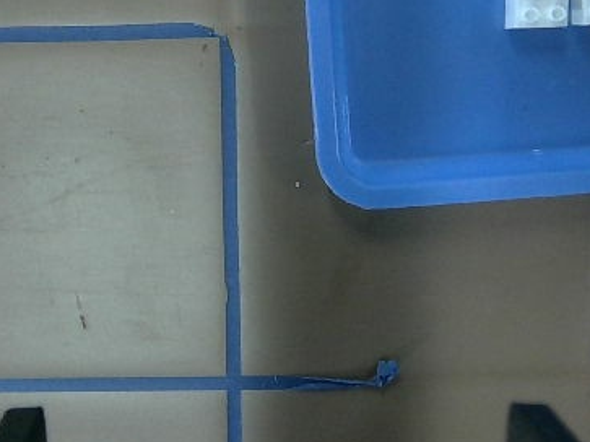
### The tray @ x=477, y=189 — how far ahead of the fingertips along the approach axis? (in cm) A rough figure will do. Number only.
31

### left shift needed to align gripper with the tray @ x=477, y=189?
nope

